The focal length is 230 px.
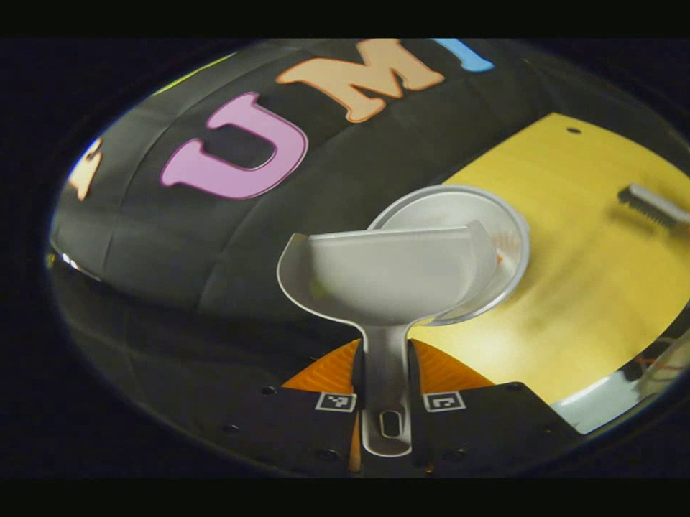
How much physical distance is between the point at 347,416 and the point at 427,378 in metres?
0.044

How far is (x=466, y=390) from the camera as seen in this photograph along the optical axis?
0.063 metres

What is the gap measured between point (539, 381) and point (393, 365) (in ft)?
1.033

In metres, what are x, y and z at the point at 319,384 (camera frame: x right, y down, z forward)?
(-0.014, 0.062, 0.086)

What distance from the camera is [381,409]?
8.9cm

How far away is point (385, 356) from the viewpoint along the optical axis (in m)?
0.114

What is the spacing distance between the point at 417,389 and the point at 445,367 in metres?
0.025

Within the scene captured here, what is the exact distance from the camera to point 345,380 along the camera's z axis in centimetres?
8.9

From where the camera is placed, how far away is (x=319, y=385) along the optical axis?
0.085 metres

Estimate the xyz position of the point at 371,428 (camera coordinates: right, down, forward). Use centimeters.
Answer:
(0.7, 9.2, 8.1)

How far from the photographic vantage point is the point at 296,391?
73mm

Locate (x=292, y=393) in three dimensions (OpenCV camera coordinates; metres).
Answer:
(-0.023, 0.057, 0.072)

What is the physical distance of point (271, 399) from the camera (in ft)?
0.220

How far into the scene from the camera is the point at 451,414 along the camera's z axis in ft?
0.171

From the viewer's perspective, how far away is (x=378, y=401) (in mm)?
93

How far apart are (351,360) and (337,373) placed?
0.014 meters
